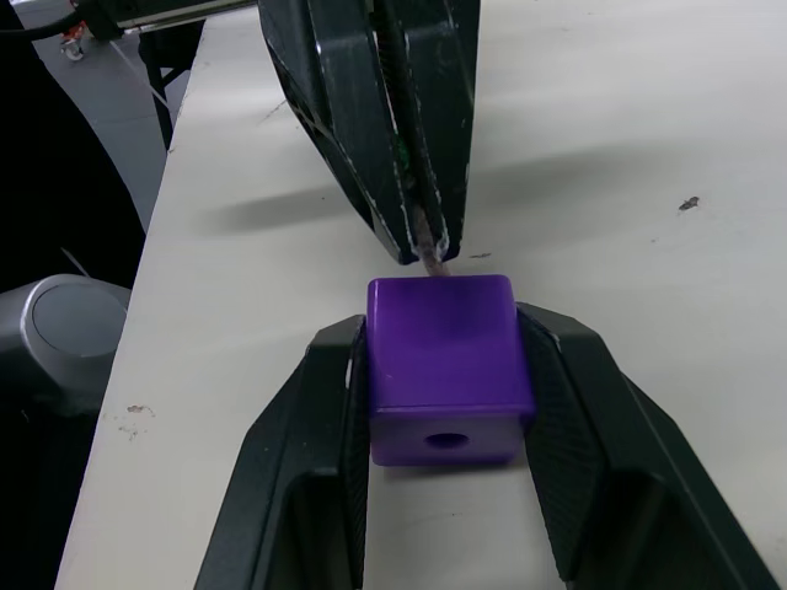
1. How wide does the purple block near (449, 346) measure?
2.6 cm
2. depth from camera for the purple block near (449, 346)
8.3 cm
